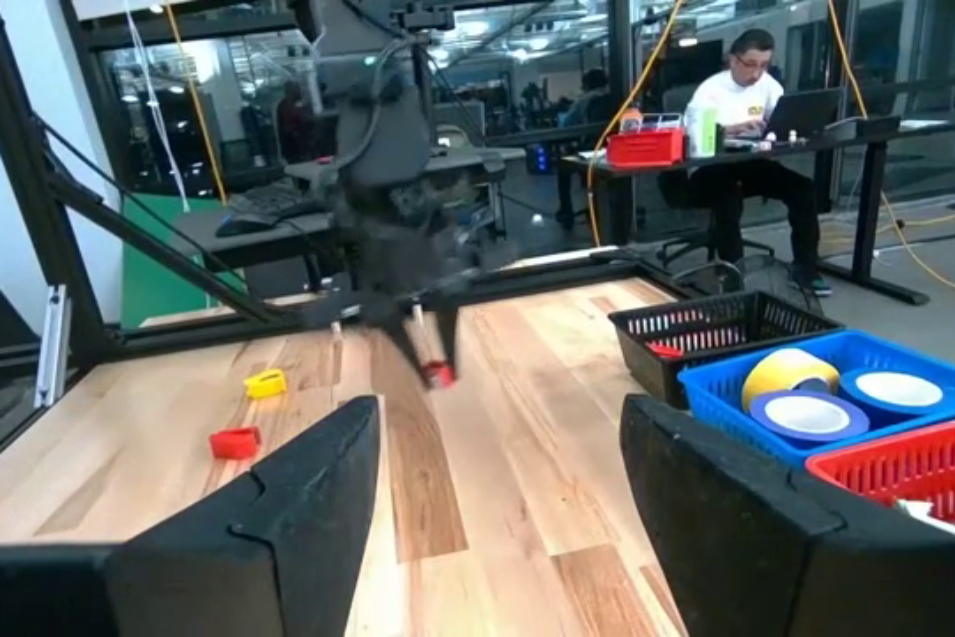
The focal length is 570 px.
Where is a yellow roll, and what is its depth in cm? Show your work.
Pixel: (791, 370)
Edge pixels: (745, 383), (830, 365)
Span in the image = sqrt((830 - 745)**2 + (383 - 365)**2) = 87 px
Actual span ~ 5.5 cm
Depth = focal length * actual span / span in the image = 570 * 5.5 / 87 = 36.0 cm
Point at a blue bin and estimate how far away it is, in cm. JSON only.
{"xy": [851, 351], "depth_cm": 41.8}
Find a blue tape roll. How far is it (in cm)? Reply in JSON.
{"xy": [810, 416], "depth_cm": 33.8}
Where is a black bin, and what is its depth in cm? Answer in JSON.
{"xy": [724, 326], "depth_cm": 53.7}
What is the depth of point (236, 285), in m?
0.807
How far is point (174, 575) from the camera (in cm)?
4.1
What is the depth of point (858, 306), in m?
2.696
